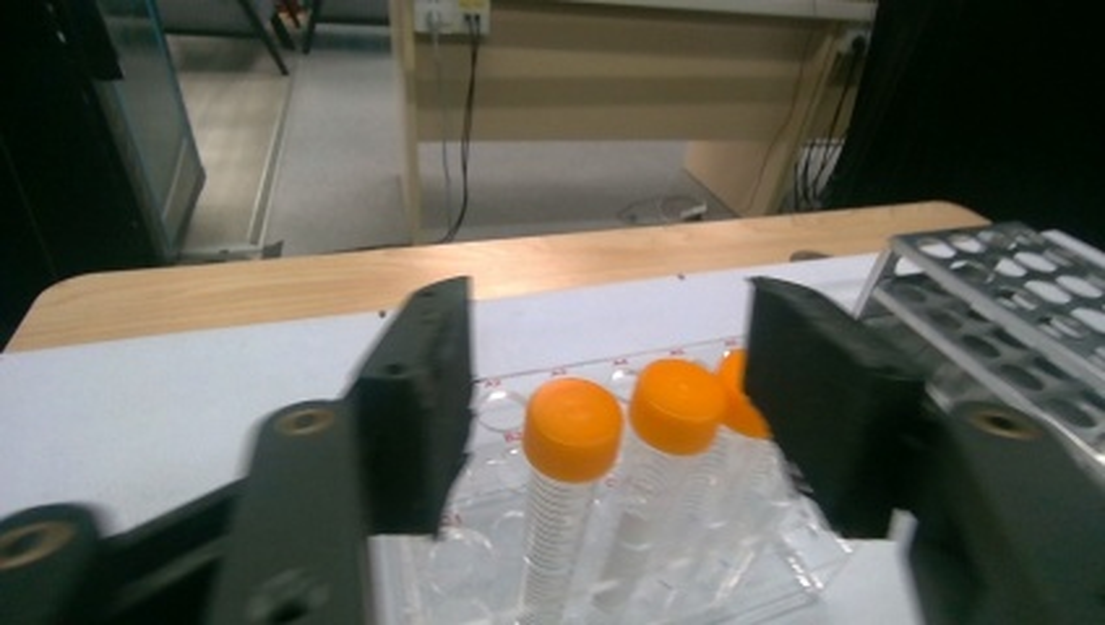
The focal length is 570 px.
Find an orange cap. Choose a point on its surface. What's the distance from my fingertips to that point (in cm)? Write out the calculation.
Where the fingertips would meet: pixel (602, 322), depth ≈ 11.2 cm
Orange cap: pixel (574, 410), depth ≈ 11.8 cm
Ahead = object depth - fingertip depth = 11.8 - 11.2 = 0.6 cm
Right of the fingertips ≈ -0.5 cm
Down from the fingertips ≈ 1.8 cm
Total distance = √(ahead² + right² + down²) = √(0.6² + (-0.5)² + 1.8²) = 2.0 cm
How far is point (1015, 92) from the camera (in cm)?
107.6
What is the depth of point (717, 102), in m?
1.578
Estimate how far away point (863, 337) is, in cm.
8.0
